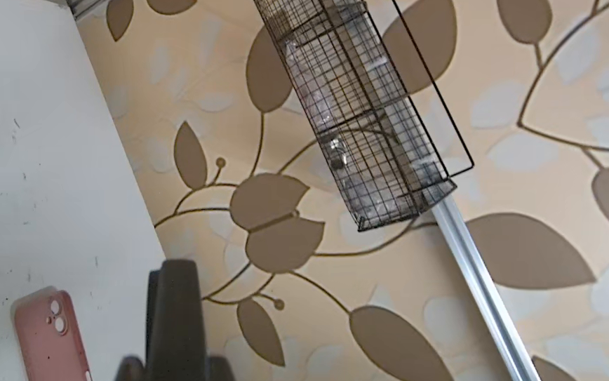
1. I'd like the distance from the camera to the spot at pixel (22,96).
0.535 m.
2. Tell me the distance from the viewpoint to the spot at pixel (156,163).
0.805 m.
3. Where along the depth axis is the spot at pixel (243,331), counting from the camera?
0.826 m.
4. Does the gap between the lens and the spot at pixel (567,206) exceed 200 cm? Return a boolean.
False
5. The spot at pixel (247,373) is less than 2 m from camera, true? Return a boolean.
True
